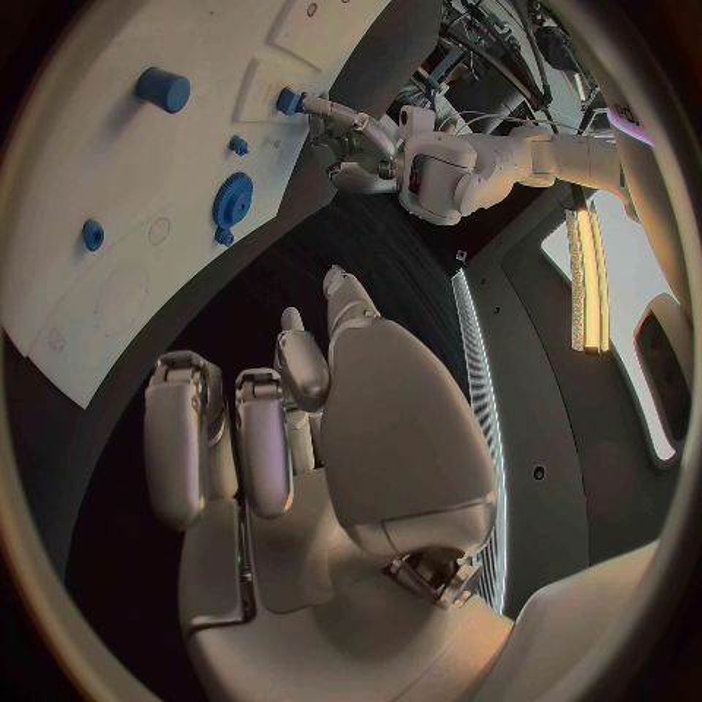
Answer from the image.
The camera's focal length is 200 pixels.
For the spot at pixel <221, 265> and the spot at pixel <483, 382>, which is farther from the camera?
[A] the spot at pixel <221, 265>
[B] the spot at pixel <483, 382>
B
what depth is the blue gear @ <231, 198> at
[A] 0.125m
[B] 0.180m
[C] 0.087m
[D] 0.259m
B
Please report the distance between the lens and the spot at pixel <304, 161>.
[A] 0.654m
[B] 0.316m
B
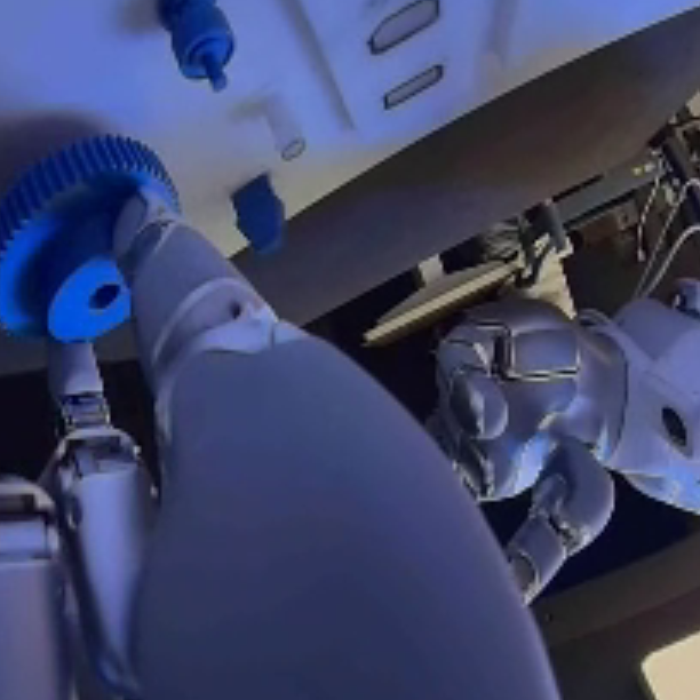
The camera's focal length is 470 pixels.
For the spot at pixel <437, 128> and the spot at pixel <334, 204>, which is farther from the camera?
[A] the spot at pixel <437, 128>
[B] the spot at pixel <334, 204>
B
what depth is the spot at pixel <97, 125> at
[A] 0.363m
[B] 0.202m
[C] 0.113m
C
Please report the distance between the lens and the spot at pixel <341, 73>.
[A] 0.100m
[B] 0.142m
B
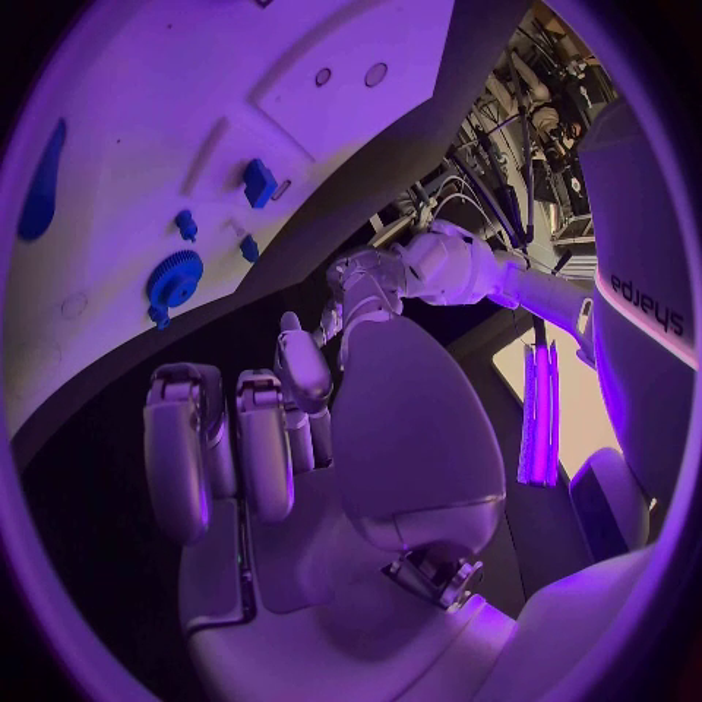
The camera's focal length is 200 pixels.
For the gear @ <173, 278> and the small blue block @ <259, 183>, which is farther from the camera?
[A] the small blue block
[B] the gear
B
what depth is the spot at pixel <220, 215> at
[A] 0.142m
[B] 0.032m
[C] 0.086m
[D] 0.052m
A
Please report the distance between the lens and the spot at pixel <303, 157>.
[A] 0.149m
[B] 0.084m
A
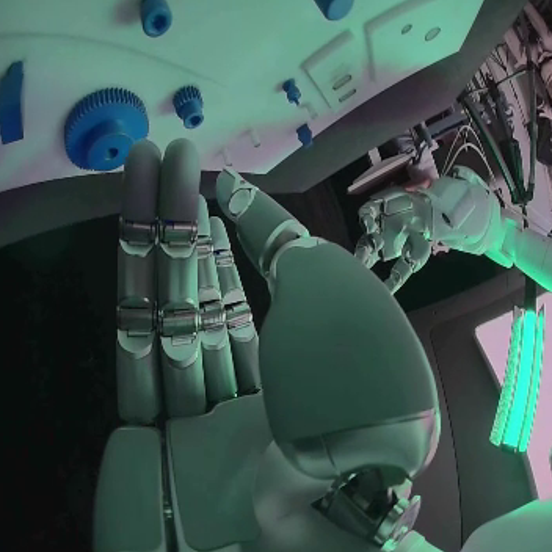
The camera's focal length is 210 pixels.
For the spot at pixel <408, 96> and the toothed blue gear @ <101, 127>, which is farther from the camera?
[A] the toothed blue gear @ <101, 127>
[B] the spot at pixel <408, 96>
B
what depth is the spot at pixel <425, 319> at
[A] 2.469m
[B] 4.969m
A
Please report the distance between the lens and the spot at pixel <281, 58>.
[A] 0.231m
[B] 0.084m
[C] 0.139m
C
